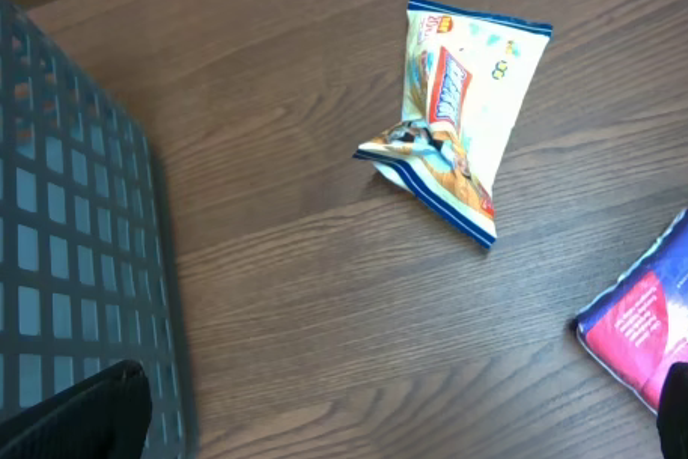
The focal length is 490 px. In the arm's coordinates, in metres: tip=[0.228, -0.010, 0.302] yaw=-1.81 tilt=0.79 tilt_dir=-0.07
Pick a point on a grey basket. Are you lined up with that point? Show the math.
Grey basket: at (44, 283)
Going straight down, the gripper lands at: (457, 380)
Gap right in the picture ≈ -0.223 m
Gap up in the picture ≈ 0.049 m
Picture right, in the arm's axes = (cos(yaw), sin(yaw)) = (cos(-1.81), sin(-1.81)) = (-0.237, -0.972)
Picture up, in the arm's axes = (-sin(yaw), cos(yaw)) = (0.972, -0.237)
Move = gap right * picture right + gap up * picture up = -0.223 * (-0.237, -0.972) + 0.049 * (0.972, -0.237) = (0.100, 0.205) m
Target = tip + move = (0.228, -0.010) + (0.100, 0.205) = (0.328, 0.195) m
Length of the move = sqrt(0.100^2 + 0.205^2) = 0.228 m
Lined up (within 0.02 m)? 0.228 >= 0.02, so no
